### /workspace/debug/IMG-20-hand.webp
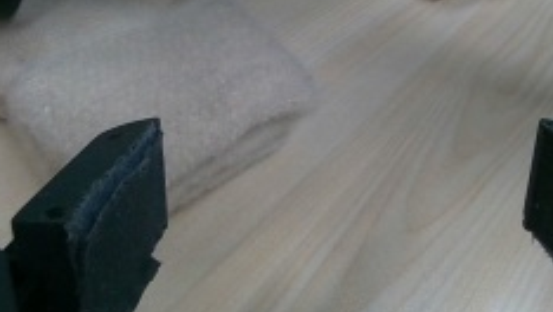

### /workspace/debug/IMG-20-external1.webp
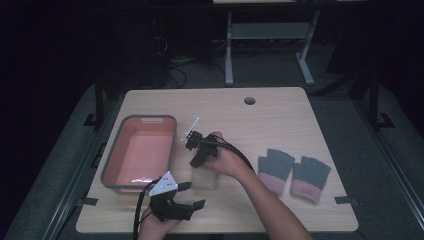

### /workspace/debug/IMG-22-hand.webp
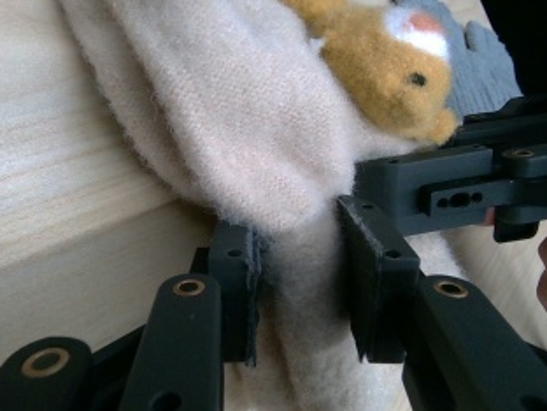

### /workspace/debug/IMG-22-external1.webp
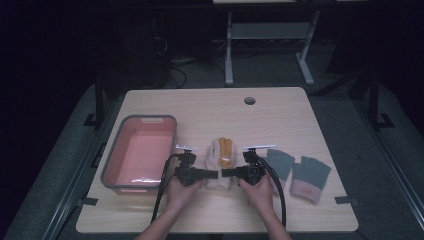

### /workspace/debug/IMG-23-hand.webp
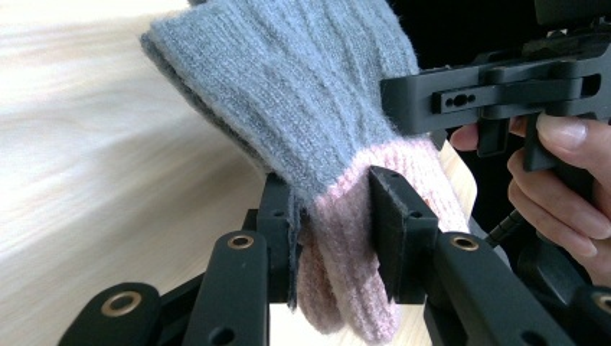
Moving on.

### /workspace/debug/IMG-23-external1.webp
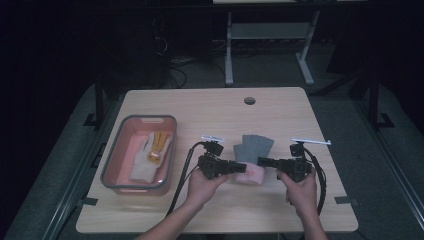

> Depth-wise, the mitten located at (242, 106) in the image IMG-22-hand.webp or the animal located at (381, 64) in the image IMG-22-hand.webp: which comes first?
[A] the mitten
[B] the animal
A
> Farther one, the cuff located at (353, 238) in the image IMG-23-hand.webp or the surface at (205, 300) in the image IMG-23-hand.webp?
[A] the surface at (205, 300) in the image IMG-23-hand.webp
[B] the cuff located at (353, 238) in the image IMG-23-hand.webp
B
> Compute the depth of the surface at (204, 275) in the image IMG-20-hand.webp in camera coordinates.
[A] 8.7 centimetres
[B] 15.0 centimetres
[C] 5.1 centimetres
B
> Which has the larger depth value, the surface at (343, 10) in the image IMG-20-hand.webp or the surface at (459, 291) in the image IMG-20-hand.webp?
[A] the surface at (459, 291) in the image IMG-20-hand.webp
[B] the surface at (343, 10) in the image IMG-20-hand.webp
B
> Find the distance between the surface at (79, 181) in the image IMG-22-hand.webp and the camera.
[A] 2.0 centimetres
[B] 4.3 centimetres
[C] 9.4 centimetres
C
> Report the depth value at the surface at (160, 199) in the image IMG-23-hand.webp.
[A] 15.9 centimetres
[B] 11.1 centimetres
A
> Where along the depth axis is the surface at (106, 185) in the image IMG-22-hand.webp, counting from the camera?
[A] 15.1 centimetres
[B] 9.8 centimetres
B
